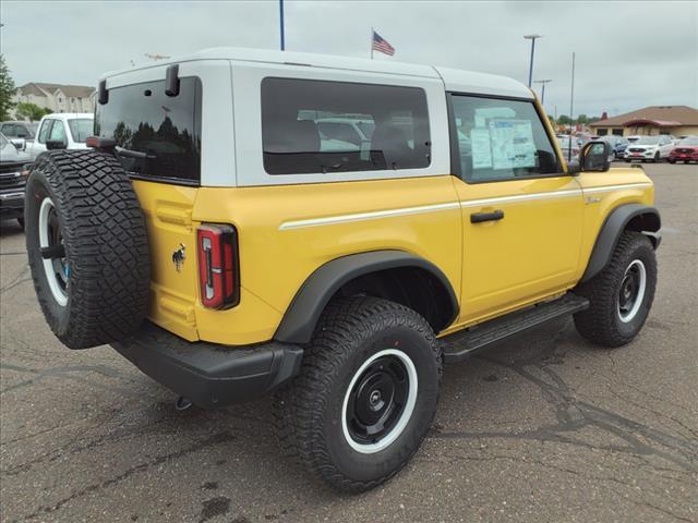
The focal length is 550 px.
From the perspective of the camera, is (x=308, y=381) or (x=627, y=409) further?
(x=627, y=409)

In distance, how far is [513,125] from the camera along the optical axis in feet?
11.1

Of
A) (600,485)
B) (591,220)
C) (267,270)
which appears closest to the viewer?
(267,270)

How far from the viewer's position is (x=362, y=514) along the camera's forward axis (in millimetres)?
2447

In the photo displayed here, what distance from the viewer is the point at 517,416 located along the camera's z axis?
127 inches

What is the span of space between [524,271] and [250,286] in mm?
1856

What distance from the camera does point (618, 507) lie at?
8.07 ft

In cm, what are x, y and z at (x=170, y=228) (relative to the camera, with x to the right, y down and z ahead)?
(-74, -14, 227)

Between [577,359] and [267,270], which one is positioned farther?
[577,359]

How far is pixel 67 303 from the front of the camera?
235cm

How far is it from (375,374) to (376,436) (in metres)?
0.33

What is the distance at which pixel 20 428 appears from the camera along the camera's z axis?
124 inches

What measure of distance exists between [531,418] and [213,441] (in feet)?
5.96

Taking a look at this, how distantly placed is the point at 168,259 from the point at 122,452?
1.27 metres

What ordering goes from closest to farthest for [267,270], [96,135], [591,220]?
[267,270], [96,135], [591,220]

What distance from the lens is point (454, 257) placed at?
2.85 meters

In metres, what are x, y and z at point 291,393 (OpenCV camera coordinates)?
(-0.25, 0.57, 2.36)

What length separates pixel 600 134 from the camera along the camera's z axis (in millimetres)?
73688

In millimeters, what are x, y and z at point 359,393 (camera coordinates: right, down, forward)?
(48, 618, 2568)

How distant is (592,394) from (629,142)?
3482cm

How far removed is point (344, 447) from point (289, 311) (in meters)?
0.69

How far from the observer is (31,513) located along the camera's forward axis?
2465mm

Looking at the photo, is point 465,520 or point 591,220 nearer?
point 465,520
